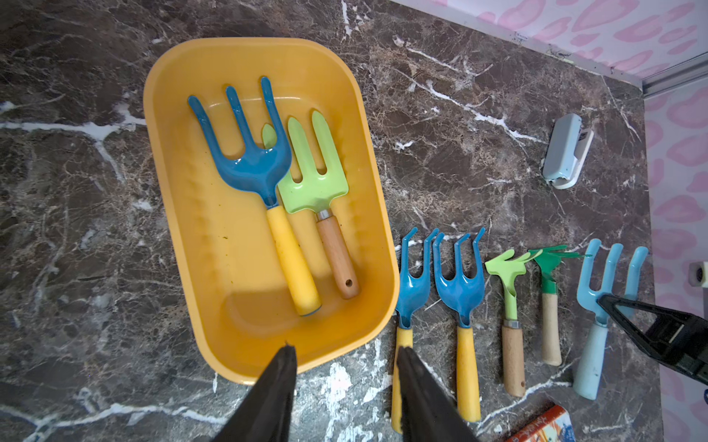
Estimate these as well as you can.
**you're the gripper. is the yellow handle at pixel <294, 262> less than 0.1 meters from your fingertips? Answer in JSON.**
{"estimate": false}

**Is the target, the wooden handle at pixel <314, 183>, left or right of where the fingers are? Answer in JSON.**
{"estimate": "left"}

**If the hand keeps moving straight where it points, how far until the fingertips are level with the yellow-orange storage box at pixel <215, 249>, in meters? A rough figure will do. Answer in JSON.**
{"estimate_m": 0.13}

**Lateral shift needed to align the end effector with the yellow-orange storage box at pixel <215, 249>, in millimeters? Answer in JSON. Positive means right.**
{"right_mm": -121}

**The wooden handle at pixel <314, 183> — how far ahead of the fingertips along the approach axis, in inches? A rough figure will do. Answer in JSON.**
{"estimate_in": 7}

